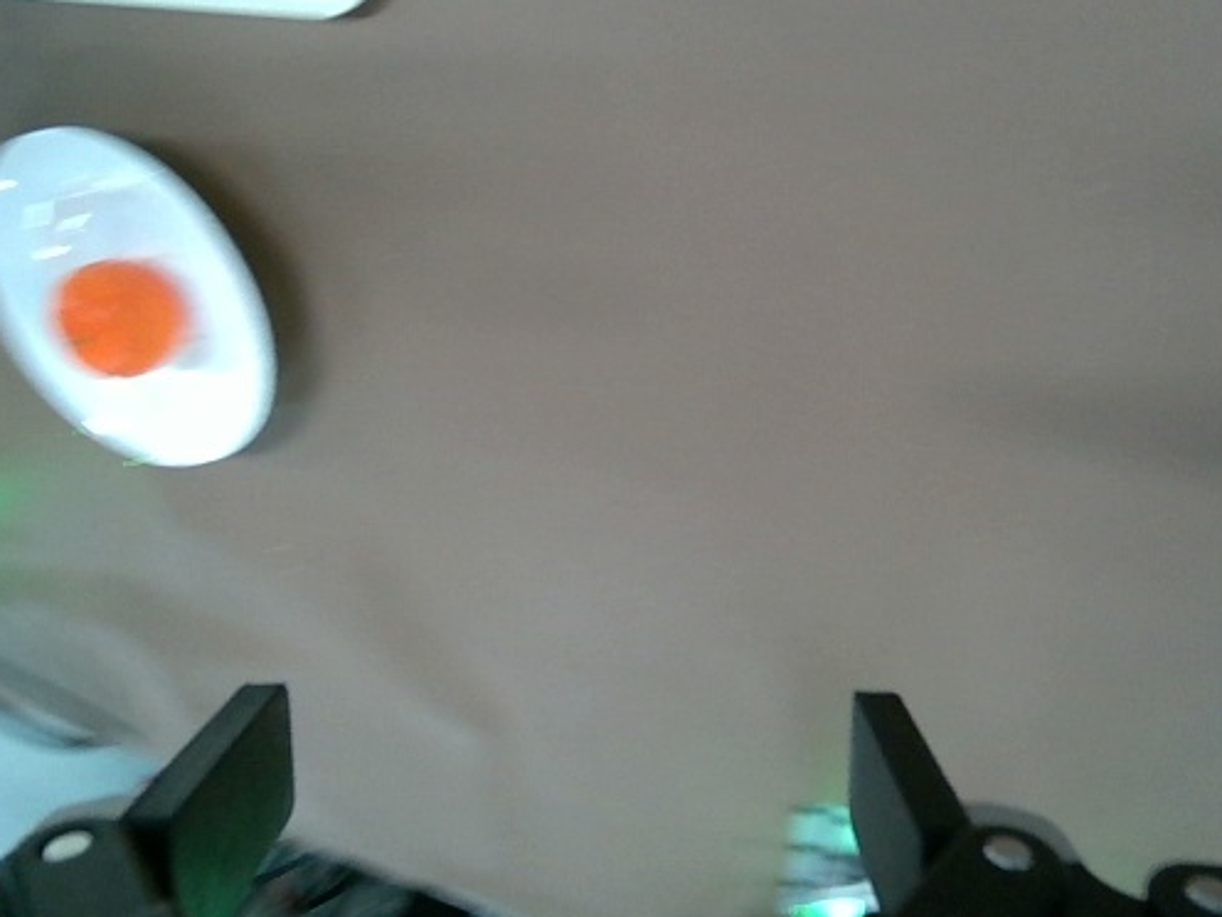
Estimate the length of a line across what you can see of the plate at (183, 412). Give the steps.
Physical size ~ 23.1 cm
Edges: (15, 138), (228, 458)
Size in pixels = sqrt((228 - 15)**2 + (458 - 138)**2) = 384 px
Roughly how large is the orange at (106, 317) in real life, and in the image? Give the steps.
Physical size ~ 8.6 cm
Edges: (55, 317), (193, 317)
Size in pixels = 193 - 55 = 138 px
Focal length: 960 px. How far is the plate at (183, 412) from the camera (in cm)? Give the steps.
Distance = focal length * physical size / size in pixels = 960 * 23.1 / 384 = 57.8 cm
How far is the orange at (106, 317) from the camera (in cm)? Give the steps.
Distance = focal length * physical size / size in pixels = 960 * 8.6 / 138 = 59.8 cm
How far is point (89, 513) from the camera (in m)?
0.768
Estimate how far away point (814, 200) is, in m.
0.434
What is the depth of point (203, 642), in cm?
78.7
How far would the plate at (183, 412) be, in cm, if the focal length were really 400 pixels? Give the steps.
Distance = focal length * physical size / size in pixels = 400 * 23.1 / 384 = 24.1 cm
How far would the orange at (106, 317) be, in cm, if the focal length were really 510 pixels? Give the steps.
Distance = focal length * physical size / size in pixels = 510 * 8.6 / 138 = 31.8 cm
